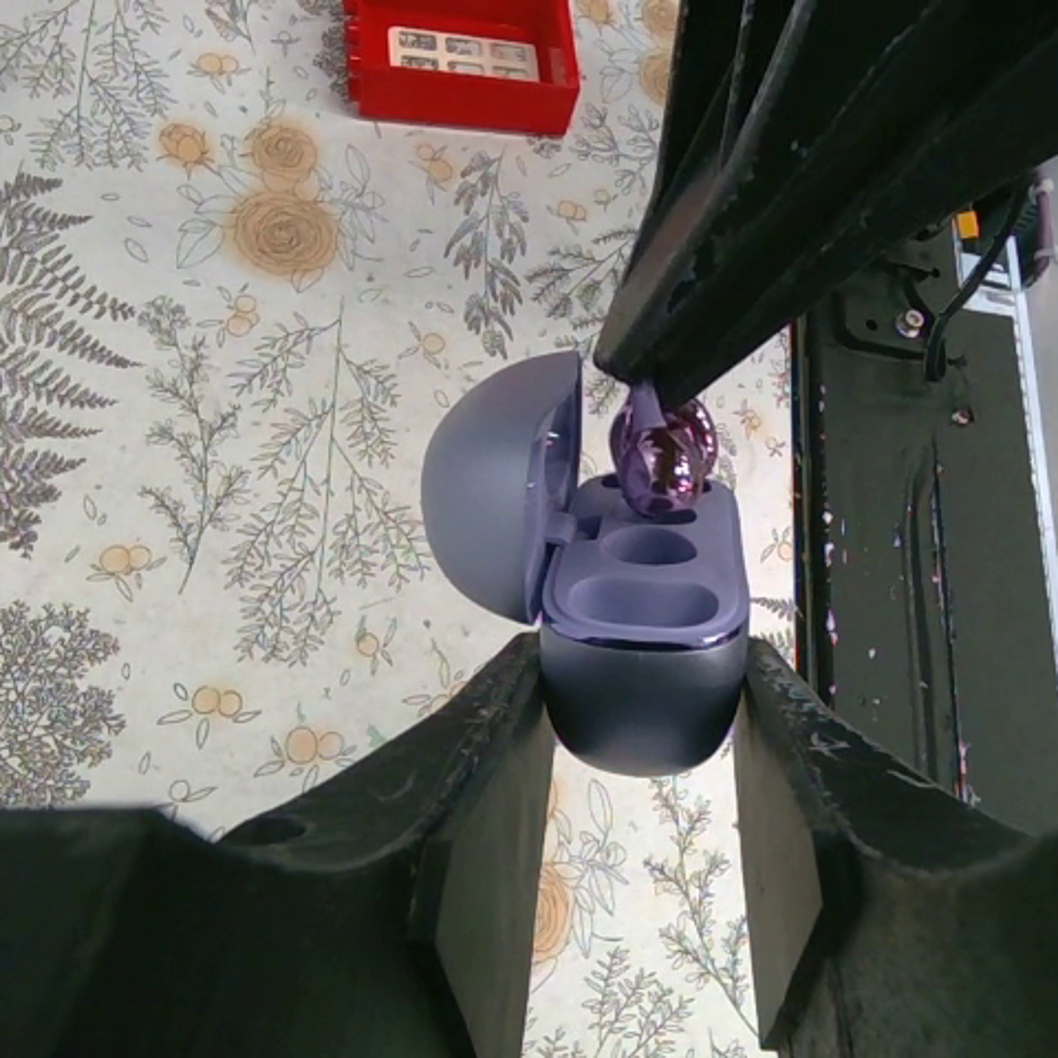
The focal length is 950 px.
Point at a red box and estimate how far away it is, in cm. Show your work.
Pixel: (426, 98)
Endpoints: (347, 68), (576, 68)
Size in pixels = 576 - 347 = 229 px
True size ≈ 10.2 cm
Distance = focal length * true size / size in pixels = 950 * 10.2 / 229 = 42.3 cm
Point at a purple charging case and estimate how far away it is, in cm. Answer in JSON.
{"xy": [627, 583], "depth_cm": 12.2}
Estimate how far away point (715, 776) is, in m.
0.088
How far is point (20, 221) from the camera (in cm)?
36.5
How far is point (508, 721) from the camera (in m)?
0.104
